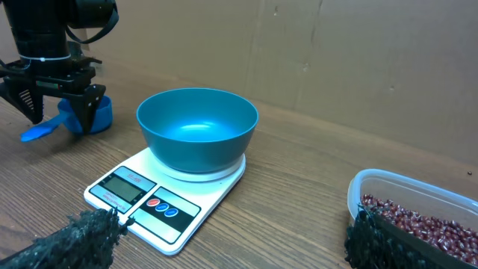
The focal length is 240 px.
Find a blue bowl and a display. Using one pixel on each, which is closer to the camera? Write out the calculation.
Blue bowl: pixel (198, 122), depth ≈ 42.0 cm
Display: pixel (116, 185), depth ≈ 31.6 cm
Comparison: 31.6 < 42.0
Closer: display
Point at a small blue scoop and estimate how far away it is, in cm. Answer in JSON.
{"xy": [43, 129], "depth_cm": 35.9}
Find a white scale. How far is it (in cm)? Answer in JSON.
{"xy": [169, 198], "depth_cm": 30.5}
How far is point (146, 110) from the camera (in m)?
0.350
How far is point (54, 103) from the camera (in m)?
0.531
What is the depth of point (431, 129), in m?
0.508
